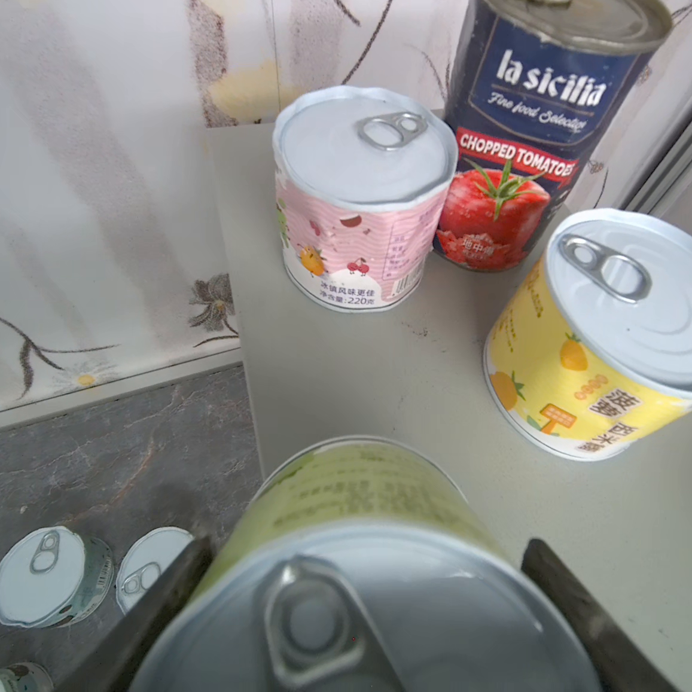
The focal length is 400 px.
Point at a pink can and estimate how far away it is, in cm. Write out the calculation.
Position in the image: (363, 149)
Endpoints: (277, 198), (445, 198)
Apparent size = 445 - 277 = 168 px
Physical size ≈ 6.7 cm
Depth = focal length · physical size / apparent size = 400 · 6.7 / 168 = 16.0 cm
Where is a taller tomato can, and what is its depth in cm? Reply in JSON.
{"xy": [559, 40], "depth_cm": 13.1}
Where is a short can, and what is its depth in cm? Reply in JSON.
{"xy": [627, 334], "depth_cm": 12.9}
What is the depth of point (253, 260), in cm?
20.4
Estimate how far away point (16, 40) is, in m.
0.266
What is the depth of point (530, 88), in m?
0.145
